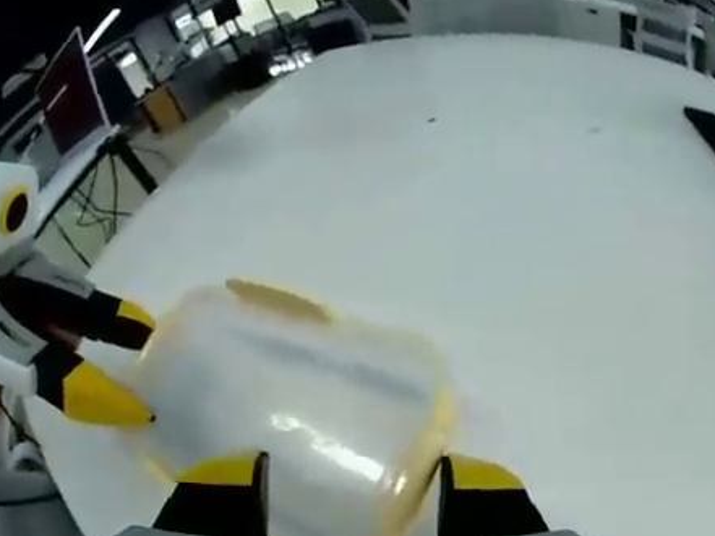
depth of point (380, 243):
11.1 inches
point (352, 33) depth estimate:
138.6 inches
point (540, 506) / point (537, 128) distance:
14.8 inches
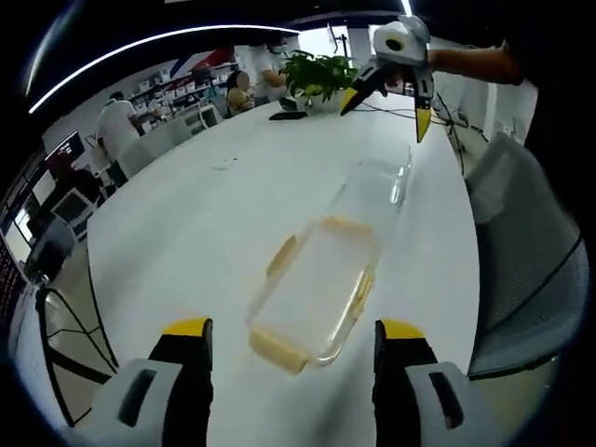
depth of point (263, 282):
9.2 inches
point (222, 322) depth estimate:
7.9 inches
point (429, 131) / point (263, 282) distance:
31.2 inches
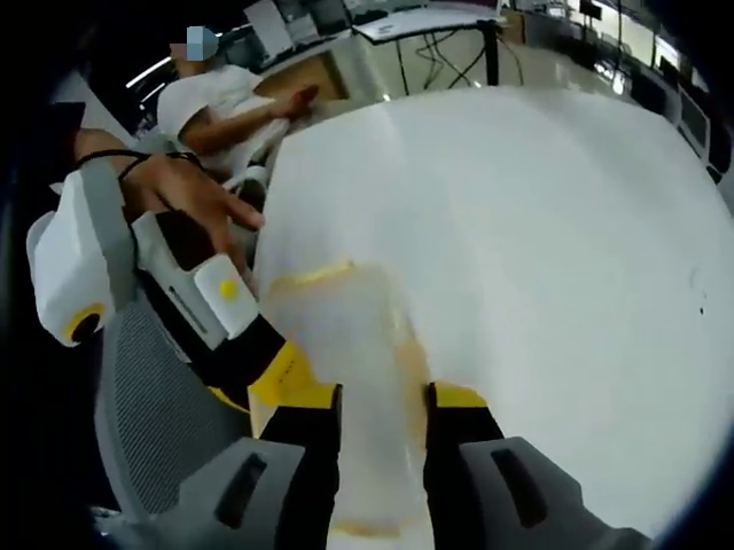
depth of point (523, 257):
7.6 inches
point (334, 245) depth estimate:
10.0 inches
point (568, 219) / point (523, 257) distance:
3.1 inches
